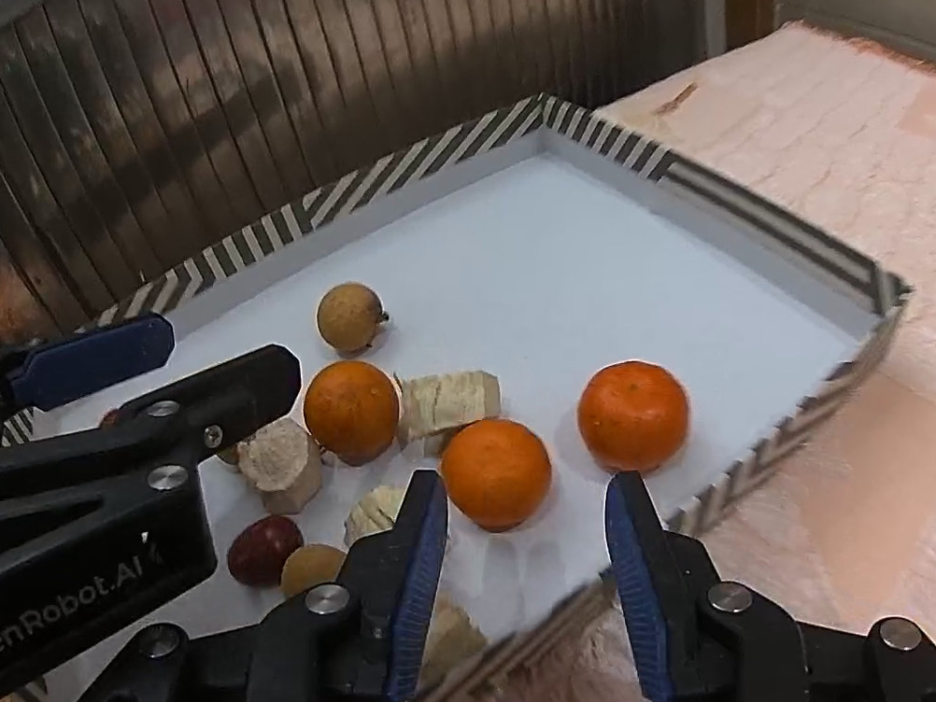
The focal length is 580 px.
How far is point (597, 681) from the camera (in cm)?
13.2
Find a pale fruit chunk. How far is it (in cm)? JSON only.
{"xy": [280, 457], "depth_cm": 17.6}
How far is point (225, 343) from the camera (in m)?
0.247
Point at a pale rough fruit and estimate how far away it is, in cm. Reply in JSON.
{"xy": [348, 315], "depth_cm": 21.5}
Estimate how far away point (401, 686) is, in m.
0.070
